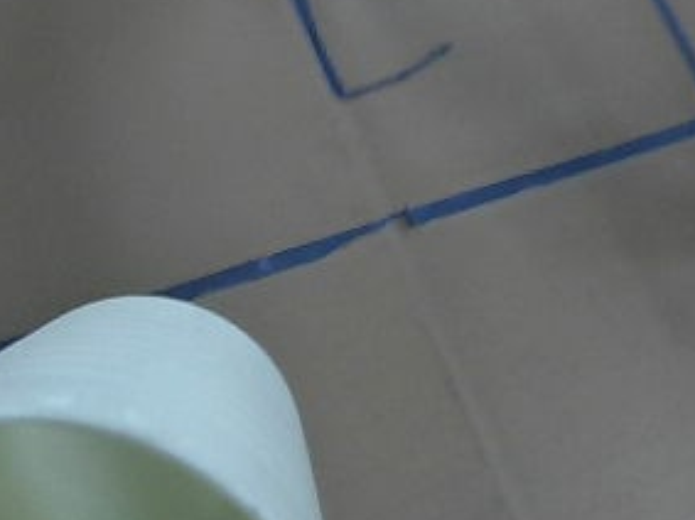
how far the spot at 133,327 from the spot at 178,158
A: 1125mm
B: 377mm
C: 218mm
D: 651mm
B
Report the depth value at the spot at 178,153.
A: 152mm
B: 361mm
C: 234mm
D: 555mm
D
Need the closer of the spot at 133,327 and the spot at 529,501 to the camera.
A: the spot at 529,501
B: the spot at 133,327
B
